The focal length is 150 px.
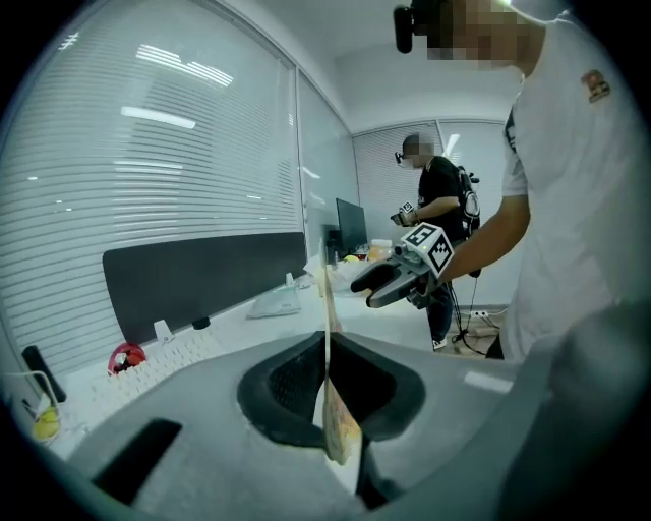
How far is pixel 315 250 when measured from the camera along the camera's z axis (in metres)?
1.03

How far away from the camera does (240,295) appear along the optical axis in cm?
50.9

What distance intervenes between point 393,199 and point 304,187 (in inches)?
52.23

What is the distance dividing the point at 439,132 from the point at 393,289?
229.2 cm

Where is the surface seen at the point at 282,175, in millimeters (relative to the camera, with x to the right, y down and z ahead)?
(-227, -435, 740)

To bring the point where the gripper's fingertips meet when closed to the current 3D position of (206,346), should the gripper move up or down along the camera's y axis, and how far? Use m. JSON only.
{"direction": "down", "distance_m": 0.127}

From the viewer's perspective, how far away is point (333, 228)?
1.29m

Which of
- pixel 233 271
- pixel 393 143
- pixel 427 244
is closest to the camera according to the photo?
pixel 427 244

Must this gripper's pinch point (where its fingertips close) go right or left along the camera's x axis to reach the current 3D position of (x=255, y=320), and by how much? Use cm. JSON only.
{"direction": "left", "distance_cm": 21.6}

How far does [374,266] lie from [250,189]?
581mm

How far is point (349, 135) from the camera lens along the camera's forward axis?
172.2 cm

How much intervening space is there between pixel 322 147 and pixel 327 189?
37.7 centimetres

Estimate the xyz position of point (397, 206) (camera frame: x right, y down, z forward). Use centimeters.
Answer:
(88.9, -64.0, 174.7)

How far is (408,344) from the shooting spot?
277 millimetres

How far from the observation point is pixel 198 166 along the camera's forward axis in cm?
38.2

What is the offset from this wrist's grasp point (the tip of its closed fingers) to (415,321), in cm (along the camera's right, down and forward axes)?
(23.2, 11.5, 24.7)

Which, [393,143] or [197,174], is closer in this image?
[197,174]

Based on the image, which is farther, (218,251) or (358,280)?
(218,251)

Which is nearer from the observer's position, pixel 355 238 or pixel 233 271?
pixel 233 271

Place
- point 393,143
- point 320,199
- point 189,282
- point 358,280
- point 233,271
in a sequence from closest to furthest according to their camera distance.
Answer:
point 358,280 → point 189,282 → point 233,271 → point 320,199 → point 393,143

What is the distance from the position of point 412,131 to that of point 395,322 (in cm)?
223.6

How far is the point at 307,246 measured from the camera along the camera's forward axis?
0.94 m

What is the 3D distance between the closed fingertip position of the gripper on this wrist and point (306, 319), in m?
0.34

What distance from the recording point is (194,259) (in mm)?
368

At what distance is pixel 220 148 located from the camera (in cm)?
43.6

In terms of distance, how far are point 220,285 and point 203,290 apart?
5.7cm

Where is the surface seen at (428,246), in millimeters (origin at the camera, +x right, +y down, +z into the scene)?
(175, -18, 232)
